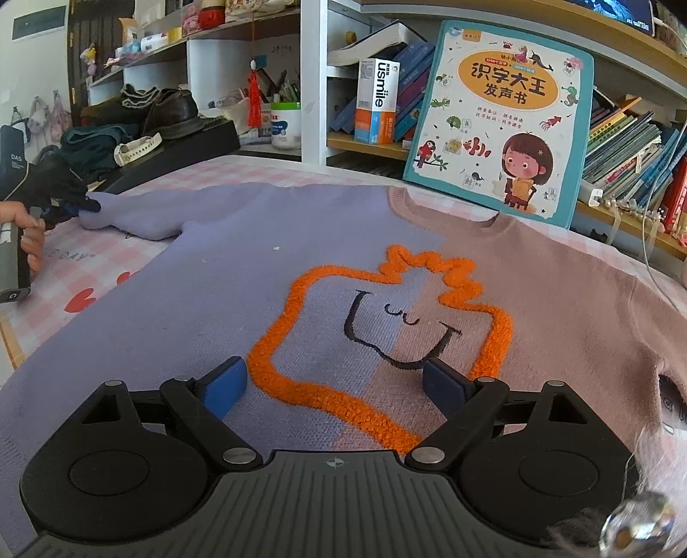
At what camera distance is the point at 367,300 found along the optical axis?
0.651 feet

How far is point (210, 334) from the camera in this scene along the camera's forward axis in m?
0.18

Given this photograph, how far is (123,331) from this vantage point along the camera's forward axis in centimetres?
17.6

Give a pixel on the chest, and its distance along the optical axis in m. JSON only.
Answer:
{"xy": [387, 301], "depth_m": 0.201}

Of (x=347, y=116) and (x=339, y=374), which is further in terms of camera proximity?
(x=347, y=116)

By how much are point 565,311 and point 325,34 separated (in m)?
0.50

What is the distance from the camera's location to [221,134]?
0.59 meters

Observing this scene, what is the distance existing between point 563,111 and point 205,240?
465 millimetres

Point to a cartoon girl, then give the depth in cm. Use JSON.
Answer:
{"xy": [526, 166], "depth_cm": 34.4}

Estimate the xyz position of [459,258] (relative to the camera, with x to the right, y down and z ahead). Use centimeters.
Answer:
(10.6, -2.4, 25.6)

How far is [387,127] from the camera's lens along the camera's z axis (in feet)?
1.56

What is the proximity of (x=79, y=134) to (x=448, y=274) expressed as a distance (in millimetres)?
693

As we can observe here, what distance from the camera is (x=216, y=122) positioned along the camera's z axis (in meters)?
0.60

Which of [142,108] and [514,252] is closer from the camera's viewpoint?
[514,252]

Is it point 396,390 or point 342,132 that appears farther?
point 342,132

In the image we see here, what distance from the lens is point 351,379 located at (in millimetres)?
150

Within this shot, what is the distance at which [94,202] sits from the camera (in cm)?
31.6

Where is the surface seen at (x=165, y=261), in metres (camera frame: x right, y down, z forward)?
(-0.141, -0.021, 0.243)

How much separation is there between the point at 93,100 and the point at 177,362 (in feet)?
4.82
